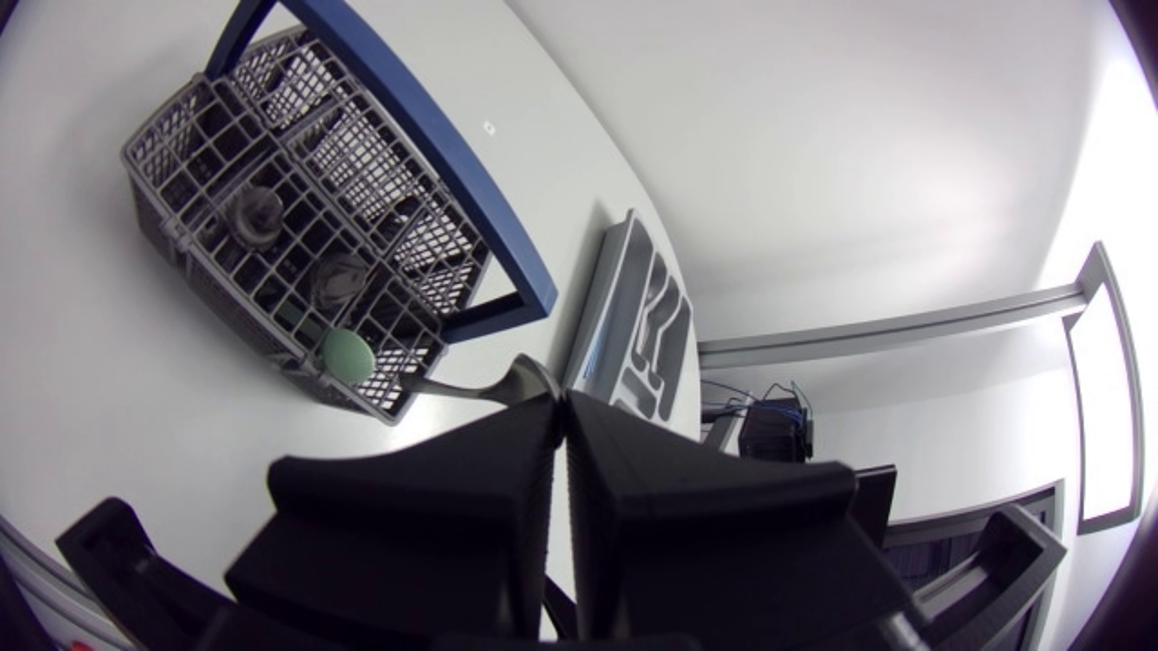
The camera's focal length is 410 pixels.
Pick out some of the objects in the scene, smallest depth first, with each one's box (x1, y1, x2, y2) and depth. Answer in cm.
1. green spoon: [320, 329, 376, 385], 17.8 cm
2. gray dishwasher cutlery basket: [123, 0, 555, 423], 18.2 cm

